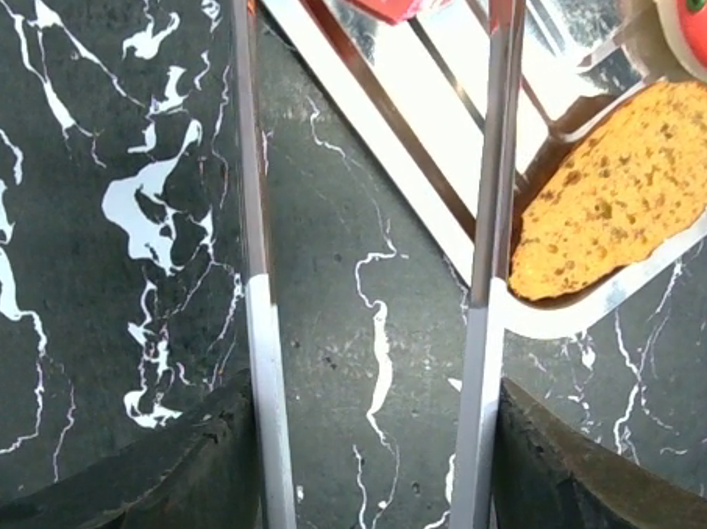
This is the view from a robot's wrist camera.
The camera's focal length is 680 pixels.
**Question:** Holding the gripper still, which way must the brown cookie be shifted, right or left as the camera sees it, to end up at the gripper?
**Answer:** Left

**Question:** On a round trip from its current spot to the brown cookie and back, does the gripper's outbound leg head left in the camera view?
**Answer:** No

